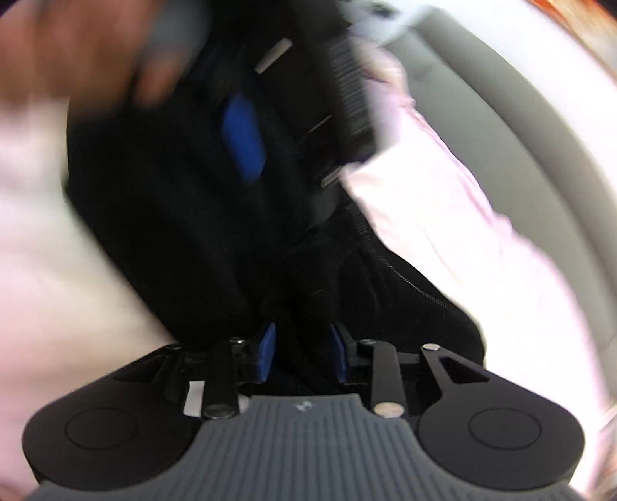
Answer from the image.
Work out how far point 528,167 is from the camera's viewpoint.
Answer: Approximately 30 in.
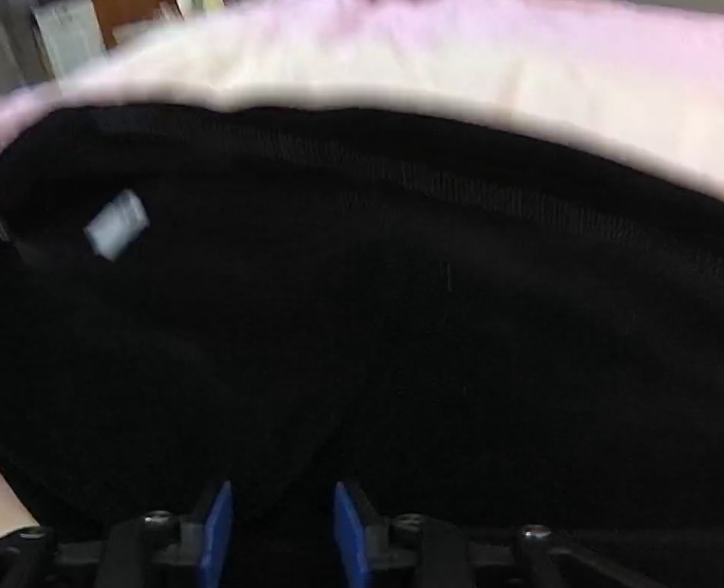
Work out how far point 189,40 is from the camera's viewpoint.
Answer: Approximately 26 in.
